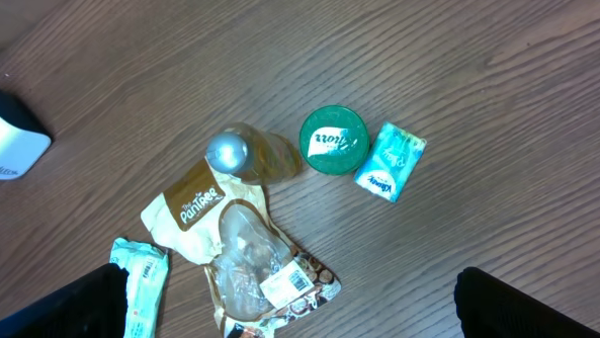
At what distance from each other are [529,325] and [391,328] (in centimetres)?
35.0

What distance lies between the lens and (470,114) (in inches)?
14.18

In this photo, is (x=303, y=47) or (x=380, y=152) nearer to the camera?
(x=380, y=152)

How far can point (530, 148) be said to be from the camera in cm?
35.0

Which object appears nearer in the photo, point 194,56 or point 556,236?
point 556,236

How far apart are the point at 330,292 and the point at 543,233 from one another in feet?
0.783

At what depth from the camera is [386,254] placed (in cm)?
37.8

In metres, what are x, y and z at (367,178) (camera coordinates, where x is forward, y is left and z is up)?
(0.356, -0.073, -0.010)

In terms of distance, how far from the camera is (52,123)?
459mm

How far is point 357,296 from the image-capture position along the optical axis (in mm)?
384

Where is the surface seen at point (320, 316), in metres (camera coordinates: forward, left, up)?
(0.393, -0.024, -0.175)

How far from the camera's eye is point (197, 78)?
418 mm

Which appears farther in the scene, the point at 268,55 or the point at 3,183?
the point at 3,183

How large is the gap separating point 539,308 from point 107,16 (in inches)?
21.35

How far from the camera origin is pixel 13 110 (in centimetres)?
43.3

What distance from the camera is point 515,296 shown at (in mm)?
74

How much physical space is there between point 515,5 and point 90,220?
1.926 ft

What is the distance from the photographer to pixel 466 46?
0.360m

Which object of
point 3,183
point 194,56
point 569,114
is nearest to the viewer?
point 569,114

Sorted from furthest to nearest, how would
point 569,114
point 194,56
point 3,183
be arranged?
point 3,183, point 194,56, point 569,114

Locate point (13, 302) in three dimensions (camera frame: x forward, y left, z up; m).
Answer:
(0.472, 0.412, -0.191)

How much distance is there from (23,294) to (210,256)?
312 millimetres

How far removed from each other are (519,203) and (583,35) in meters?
0.188
